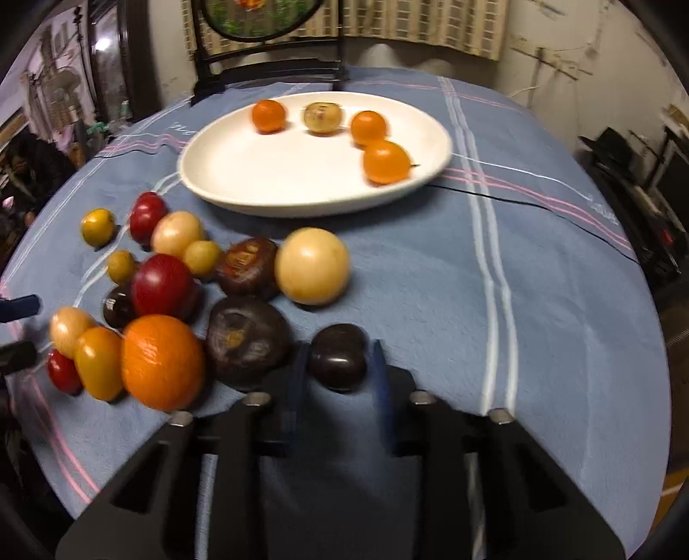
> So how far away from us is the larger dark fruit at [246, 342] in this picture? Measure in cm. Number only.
10.6
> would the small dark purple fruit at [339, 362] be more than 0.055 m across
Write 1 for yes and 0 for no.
0
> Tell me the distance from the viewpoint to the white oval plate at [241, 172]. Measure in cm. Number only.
21.9
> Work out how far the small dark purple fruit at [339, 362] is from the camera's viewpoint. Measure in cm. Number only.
10.6
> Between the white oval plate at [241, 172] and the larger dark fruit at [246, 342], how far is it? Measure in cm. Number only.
17.8
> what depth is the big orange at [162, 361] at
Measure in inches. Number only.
3.4
